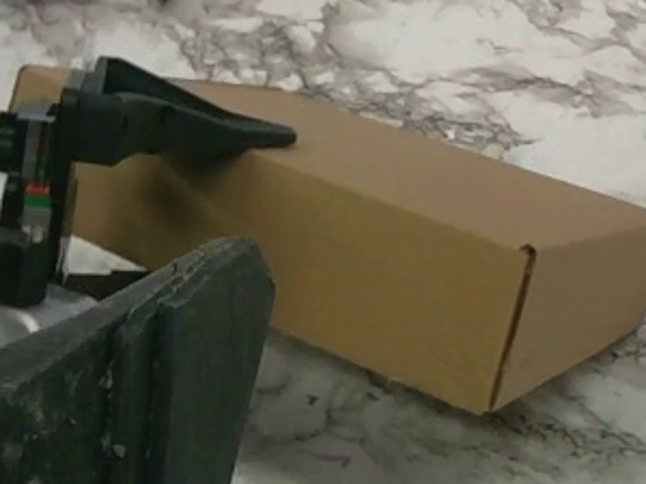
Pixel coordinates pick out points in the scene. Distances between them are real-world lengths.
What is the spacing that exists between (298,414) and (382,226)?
0.591 ft

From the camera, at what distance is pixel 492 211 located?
14.28 inches

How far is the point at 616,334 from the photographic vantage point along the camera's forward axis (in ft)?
1.42

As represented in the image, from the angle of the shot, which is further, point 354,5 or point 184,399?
point 354,5

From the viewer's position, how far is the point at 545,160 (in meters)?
0.56

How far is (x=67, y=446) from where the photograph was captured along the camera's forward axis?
100mm

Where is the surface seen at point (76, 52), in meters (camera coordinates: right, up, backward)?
(-0.178, 0.143, -0.749)

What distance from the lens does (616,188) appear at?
0.53m

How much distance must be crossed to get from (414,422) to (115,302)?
37.0 cm

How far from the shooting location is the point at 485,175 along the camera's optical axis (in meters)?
0.42

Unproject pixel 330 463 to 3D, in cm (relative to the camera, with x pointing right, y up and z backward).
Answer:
(0.7, -10.6, -47.6)

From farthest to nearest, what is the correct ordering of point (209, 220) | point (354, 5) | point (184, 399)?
1. point (354, 5)
2. point (209, 220)
3. point (184, 399)

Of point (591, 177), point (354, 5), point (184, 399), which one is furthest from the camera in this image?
point (354, 5)

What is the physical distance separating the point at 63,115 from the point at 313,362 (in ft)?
0.79

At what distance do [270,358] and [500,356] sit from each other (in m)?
0.21

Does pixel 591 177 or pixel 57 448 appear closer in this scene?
pixel 57 448

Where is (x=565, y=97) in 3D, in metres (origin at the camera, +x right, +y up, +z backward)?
(0.157, 0.093, -0.591)

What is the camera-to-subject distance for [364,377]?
502 millimetres

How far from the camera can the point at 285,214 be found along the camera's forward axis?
368 millimetres

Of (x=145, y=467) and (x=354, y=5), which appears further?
(x=354, y=5)

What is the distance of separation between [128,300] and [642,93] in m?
0.52

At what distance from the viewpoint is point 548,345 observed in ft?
1.19

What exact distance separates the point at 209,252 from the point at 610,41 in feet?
1.76
